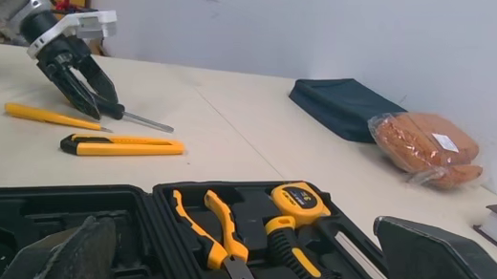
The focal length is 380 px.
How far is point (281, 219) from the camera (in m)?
0.340
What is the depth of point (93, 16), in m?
0.452
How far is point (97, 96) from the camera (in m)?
0.481
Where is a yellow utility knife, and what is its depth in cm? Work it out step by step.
Position in the image: (78, 144)
Opposite edges: (60, 144), (183, 144)
Size in the image = 183 - 60 = 123 px
Actual size ≈ 14.2 cm
Depth = focal length · actual size / size in the image = 380 · 14.2 / 123 = 43.9 cm
